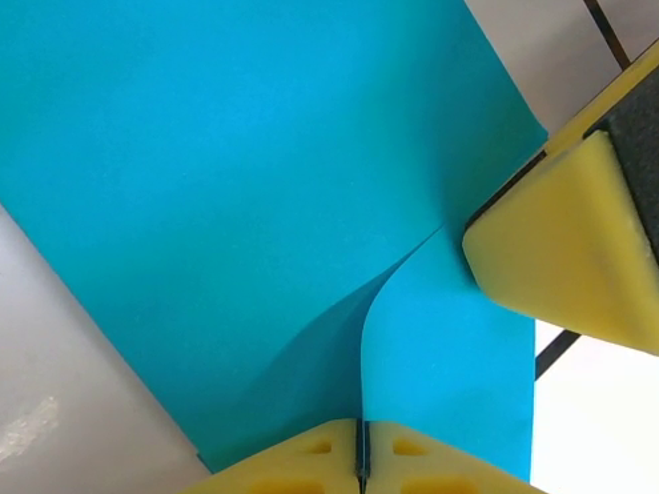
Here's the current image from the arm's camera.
From the viewpoint of this photo, the spot at <369, 44> is 10 cm away.
The image puts the spot at <273, 145> at a depth of 10 cm.
Given the spot at <436, 476> and the spot at <515, 466>, the farther one from the lens is the spot at <515, 466>.
In the real scene, the spot at <515, 466> and the spot at <369, 44> are separated by 9 cm, point to point.
Relative to the camera, the spot at <296, 156> sits at a depth of 10 cm.
